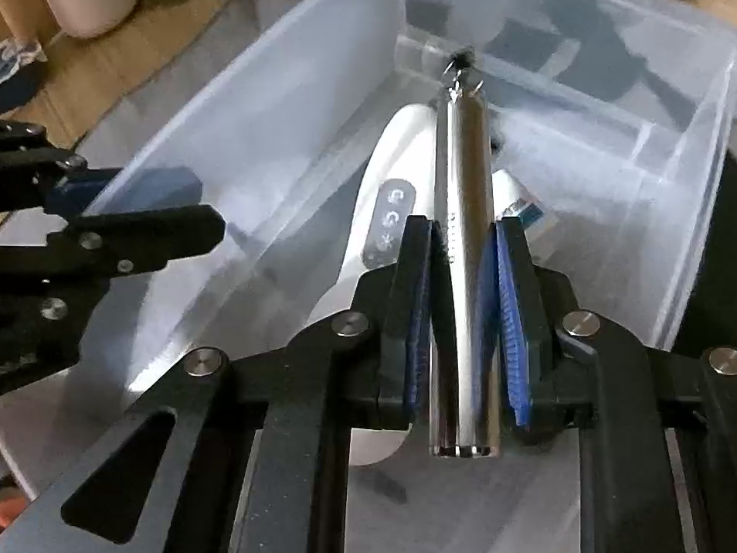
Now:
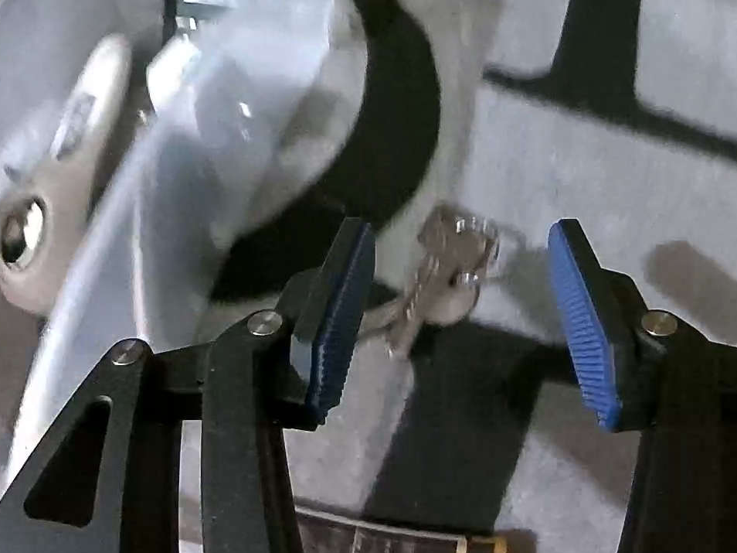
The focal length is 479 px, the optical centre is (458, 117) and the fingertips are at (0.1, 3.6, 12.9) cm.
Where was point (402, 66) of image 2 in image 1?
[730, 218]
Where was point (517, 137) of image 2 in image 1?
out of view
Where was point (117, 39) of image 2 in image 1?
[423, 112]
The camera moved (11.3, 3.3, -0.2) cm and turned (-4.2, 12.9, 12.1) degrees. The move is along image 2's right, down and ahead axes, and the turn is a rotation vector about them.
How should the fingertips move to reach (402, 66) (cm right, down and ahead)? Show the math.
Match in image 1: (730, 218)
Lens distortion: too large to triangulate
Estimated depth ~ 22.3 cm
Right of the camera = (x - centre x) * depth / focal length = (402 - 458) * 22.3 / 479 = -2.6 cm
Down from the camera = (y - centre y) * depth / focal length = (66 - 117) * 22.3 / 479 = -2.4 cm
Offset = (right, down, depth) - fingertips = (-2.6, -2.4, 22.3) - (0.1, 3.6, 12.9) = (-2.7, -6.0, 9.4) cm
Between the fingers? no
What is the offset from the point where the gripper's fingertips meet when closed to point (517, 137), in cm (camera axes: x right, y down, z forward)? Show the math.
Match in image 1: out of view, so can't triangulate
Estimated depth ~ 20.2 cm
Right of the camera = (x - centre x) * depth / focal length = (517 - 458) * 20.2 / 479 = 2.5 cm
Down from the camera = (y - centre y) * depth / focal length = (137 - 117) * 20.2 / 479 = 0.8 cm
Offset = (right, down, depth) - fingertips = (2.5, 0.8, 20.2) - (0.1, 3.6, 12.9) = (2.4, -2.8, 7.3) cm
Between the fingers? no
